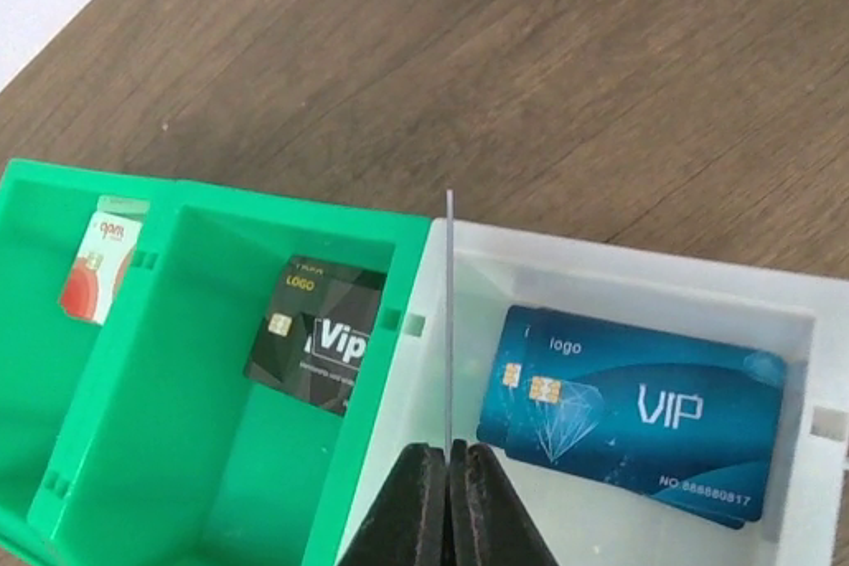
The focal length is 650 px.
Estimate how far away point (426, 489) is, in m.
0.08
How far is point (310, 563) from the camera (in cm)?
18.8
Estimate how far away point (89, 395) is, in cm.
24.4
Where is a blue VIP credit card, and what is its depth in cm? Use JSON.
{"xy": [658, 415], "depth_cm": 21.8}
